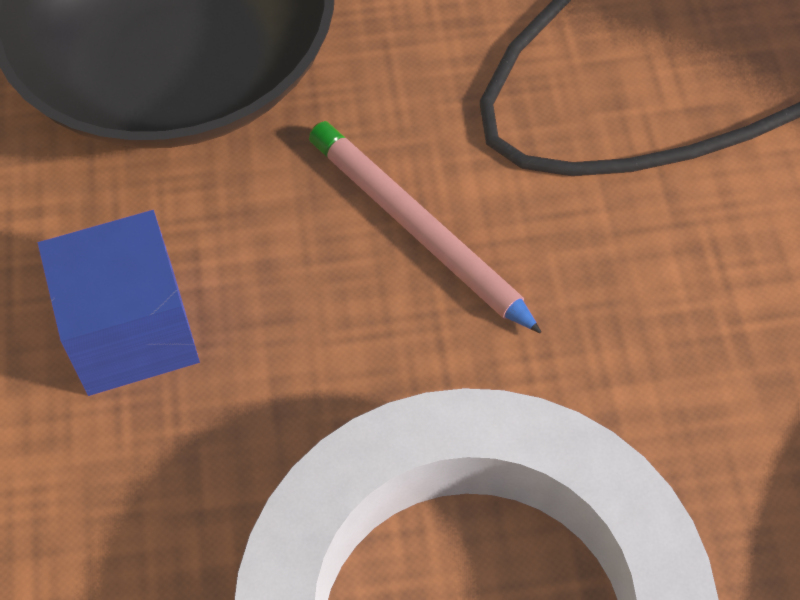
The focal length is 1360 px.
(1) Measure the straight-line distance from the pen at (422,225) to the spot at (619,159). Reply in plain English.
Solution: 64 mm or so.
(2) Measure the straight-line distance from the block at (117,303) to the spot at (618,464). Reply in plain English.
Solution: 135 mm or so.
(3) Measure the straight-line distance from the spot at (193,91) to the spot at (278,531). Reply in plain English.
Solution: 158 mm or so.
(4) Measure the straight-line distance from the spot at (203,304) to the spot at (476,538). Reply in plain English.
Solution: 104 mm or so.
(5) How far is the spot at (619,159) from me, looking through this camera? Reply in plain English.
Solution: Estimated at 408 mm.
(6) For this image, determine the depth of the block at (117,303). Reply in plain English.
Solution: That's 355 mm.
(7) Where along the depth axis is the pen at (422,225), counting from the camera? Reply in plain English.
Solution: I'd estimate 393 mm.
